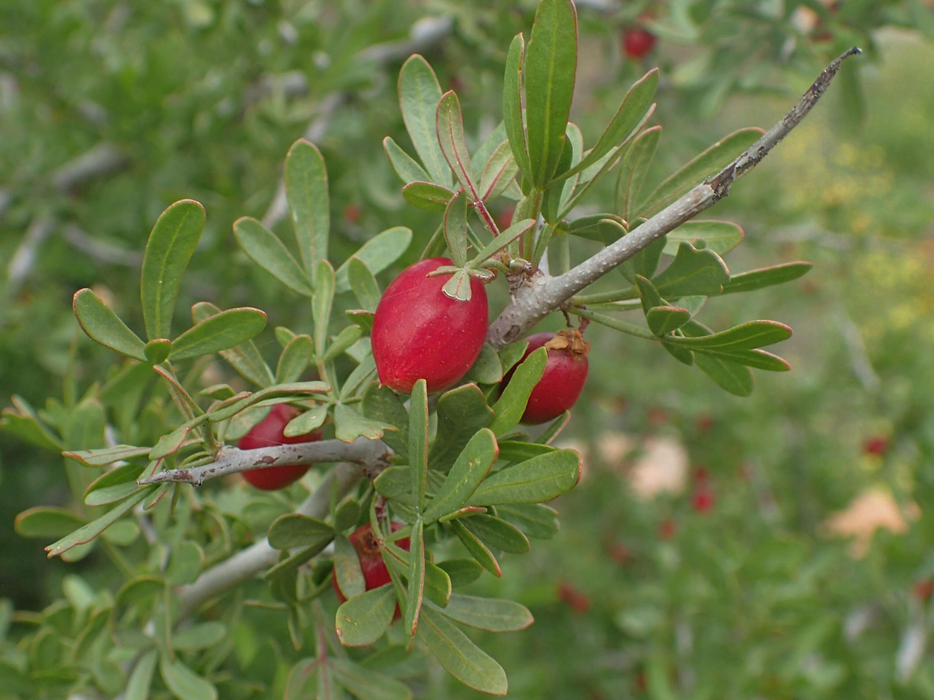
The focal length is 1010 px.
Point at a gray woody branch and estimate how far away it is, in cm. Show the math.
Location: (651, 230)
Edge pixels: (488, 340), (859, 51)
Span in pixels = sqrt((859 - 488)^2 + (340 - 51)^2) = 470 px
Physical span ≈ 5.0 cm
Depth = focal length * physical span / span in pixels = 1010 * 5.0 / 470 = 10.7 cm
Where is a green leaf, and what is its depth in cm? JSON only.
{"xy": [550, 79], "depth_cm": 10.3}
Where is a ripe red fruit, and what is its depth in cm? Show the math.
Location: (427, 329)
Edge pixels: (398, 391), (450, 260)
Span in pixels = sqrt((450 - 398)^2 + (391 - 260)^2) = 141 px
Physical span ≈ 1.6 cm
Depth = focal length * physical span / span in pixels = 1010 * 1.6 / 141 = 11.5 cm
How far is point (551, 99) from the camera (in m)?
0.103
